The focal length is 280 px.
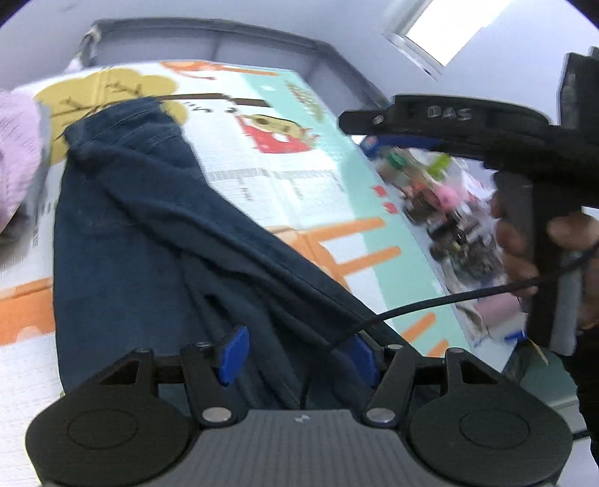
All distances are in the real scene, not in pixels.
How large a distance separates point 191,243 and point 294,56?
5.872 feet

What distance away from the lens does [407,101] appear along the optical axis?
15.5 centimetres

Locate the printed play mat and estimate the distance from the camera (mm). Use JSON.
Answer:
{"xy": [285, 187], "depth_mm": 484}

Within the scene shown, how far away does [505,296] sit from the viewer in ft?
1.670

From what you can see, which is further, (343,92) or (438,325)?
(343,92)

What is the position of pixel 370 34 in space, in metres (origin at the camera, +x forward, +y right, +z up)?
(1.133, 0.367, 1.201)

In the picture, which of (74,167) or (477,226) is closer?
(74,167)

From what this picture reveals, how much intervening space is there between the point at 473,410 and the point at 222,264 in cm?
30.3

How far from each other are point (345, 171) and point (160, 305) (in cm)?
45.5

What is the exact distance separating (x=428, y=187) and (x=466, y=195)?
0.315ft

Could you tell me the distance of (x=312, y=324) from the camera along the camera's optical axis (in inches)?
13.59

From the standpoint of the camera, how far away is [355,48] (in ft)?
4.065

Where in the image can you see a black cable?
(431, 304)

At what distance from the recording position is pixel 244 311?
326 mm

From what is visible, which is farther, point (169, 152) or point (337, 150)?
point (337, 150)

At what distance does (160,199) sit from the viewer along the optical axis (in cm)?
30.9

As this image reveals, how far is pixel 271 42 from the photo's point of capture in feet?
4.979

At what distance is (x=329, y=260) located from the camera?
44.7cm

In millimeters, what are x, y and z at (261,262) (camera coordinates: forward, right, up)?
(325, -48, -6)
